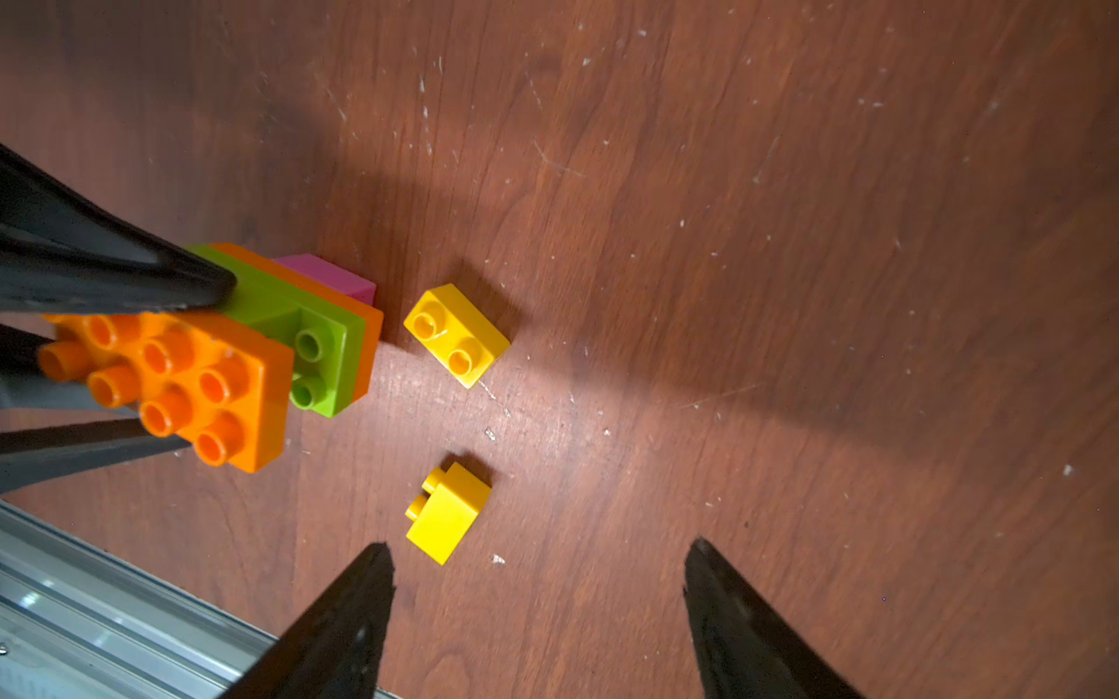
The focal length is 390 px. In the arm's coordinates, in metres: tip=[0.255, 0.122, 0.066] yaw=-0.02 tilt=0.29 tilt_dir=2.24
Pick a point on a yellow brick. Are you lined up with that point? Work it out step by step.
Yellow brick: at (444, 321)
Spot straight below the gripper: (571, 446)
Error right in the image: about -0.040 m
Error up in the image: about 0.046 m
Image right, in the arm's axes = (cos(yaw), sin(yaw)) = (cos(-0.02), sin(-0.02)) = (1.000, -0.020)
Image up, in the arm's axes = (-sin(yaw), cos(yaw)) = (0.020, 1.000)
Move = error right * image right + error up * image up = -0.040 * (1.000, -0.020) + 0.046 * (0.020, 1.000) = (-0.039, 0.047) m
New position = tip + move = (0.255, 0.122) + (-0.039, 0.047) = (0.216, 0.169) m
Length of the move = sqrt((-0.039)^2 + 0.047^2) = 0.061 m
Lined up (within 0.02 m)? 0.061 >= 0.02, so no
